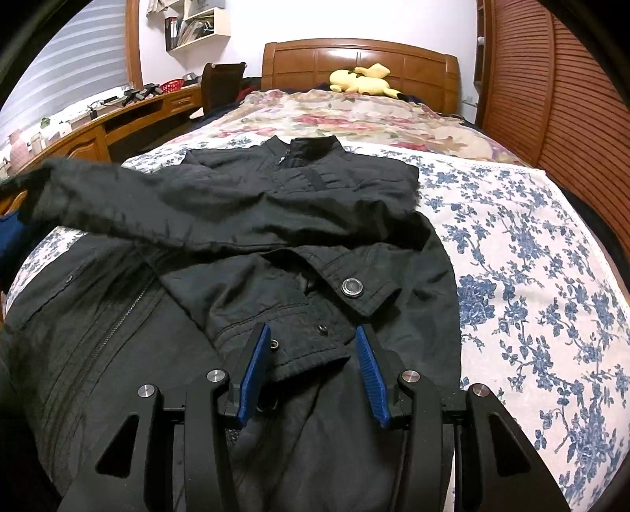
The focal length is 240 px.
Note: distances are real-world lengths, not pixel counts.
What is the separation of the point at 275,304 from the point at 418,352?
107mm

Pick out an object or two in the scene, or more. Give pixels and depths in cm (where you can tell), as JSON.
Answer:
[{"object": "wooden headboard", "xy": [358, 59], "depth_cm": 118.0}, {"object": "black jacket", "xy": [244, 221]}, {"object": "blue-flowered sheet", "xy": [531, 276]}, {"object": "large round snap", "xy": [352, 286]}, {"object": "wooden desk", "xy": [118, 122]}, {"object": "yellow plush toy", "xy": [365, 80], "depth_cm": 117.0}]

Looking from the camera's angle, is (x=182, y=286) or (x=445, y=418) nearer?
(x=445, y=418)

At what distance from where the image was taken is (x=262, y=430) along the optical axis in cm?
11.8

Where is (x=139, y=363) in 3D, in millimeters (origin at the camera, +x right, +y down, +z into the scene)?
(-142, 78, 149)

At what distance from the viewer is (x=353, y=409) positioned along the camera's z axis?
0.128 meters

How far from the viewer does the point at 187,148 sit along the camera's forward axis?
2.082 ft

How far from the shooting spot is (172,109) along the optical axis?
1166 mm

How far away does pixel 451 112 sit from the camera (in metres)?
1.253

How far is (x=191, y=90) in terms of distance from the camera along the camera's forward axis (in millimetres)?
1252

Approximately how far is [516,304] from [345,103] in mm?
1342

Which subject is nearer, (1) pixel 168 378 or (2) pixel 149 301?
(1) pixel 168 378

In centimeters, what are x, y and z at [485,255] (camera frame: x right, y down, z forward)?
(22.8, -1.6, 26.7)

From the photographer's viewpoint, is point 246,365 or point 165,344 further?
point 165,344

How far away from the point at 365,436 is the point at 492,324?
180 millimetres

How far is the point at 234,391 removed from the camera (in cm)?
7.2

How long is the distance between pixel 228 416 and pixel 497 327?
25.4cm

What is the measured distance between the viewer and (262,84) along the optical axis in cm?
141.5
